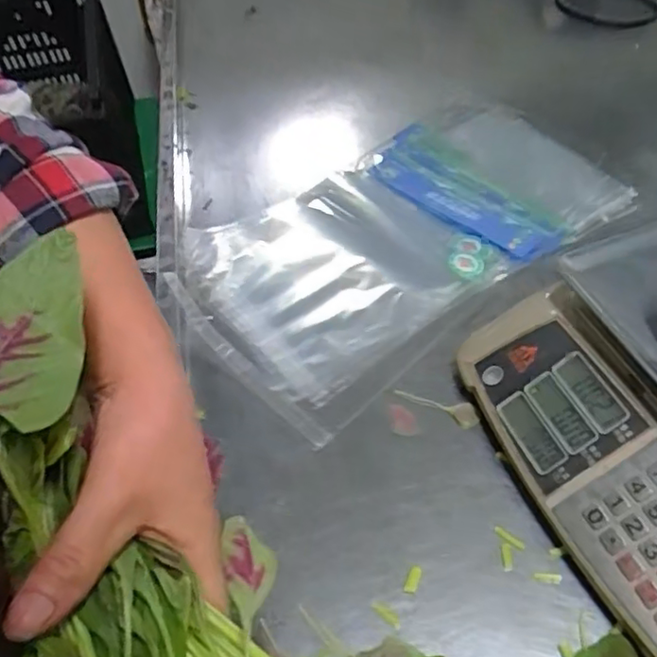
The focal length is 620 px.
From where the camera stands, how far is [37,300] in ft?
0.852

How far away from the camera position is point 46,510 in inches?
10.01

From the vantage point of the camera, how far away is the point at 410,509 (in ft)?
1.724

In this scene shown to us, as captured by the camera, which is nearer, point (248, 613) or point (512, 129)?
point (248, 613)

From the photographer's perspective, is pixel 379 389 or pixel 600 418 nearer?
pixel 600 418

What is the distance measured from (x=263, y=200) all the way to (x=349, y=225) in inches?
4.39

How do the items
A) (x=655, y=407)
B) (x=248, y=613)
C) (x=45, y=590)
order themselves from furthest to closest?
1. (x=655, y=407)
2. (x=248, y=613)
3. (x=45, y=590)

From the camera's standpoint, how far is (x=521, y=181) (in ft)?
2.567

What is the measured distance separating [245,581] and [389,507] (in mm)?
264

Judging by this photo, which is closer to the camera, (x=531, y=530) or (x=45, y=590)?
(x=45, y=590)

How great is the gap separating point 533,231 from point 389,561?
0.431 metres

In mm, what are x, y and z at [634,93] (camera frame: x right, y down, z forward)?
(631, -482, 1221)

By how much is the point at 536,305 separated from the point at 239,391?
0.293 meters

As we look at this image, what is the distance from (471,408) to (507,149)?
1.369 ft

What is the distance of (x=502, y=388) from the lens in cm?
55.3

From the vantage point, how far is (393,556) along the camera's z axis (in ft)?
1.635

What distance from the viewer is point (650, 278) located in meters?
0.528

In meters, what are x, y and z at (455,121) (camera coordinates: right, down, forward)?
(0.194, -0.311, 0.921)

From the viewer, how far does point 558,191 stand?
0.772 m

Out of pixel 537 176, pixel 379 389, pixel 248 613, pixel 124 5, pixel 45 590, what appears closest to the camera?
pixel 45 590

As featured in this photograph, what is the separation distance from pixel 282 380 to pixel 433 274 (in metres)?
0.208

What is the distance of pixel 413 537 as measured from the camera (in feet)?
1.668

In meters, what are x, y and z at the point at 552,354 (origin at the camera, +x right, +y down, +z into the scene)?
(0.202, 0.024, 0.540)
